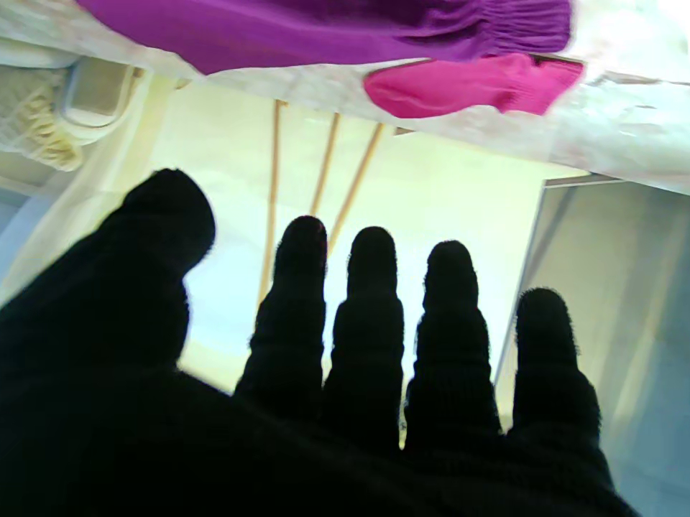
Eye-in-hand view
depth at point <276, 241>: 0.592 m
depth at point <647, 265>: 0.467 m
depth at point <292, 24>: 0.271 m
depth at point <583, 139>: 0.372 m
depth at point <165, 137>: 0.630 m
